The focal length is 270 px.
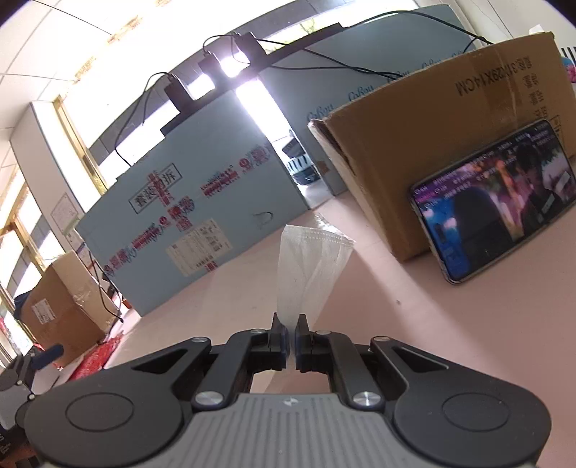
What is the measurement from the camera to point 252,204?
49.7 centimetres

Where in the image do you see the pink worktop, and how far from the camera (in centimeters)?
(413,324), 15.9 centimeters

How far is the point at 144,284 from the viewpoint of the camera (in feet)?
1.780

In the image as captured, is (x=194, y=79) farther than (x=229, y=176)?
Yes

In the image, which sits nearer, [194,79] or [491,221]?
[491,221]

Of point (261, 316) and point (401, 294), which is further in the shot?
point (261, 316)

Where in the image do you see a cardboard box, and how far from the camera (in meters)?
(431, 119), 0.146 meters

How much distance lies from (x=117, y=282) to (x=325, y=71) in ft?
2.059

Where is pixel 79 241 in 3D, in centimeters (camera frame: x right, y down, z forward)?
(-169.7, -11.2, 169.3)

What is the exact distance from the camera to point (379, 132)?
0.153 metres

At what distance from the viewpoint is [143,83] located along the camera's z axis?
7.415 feet

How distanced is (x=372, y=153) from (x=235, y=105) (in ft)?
1.198

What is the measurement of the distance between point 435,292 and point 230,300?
0.889 feet

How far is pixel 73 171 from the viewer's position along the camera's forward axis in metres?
1.666

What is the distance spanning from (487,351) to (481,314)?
0.029 meters

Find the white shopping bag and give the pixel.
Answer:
(313, 266)

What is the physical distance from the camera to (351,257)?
0.918ft

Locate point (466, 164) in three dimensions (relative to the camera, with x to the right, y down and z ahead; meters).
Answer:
(0.123, -0.063, 0.150)

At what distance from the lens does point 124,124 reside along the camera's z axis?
7.869 ft

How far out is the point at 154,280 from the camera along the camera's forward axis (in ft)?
1.776

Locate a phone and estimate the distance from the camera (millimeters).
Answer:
(493,202), 146 millimeters
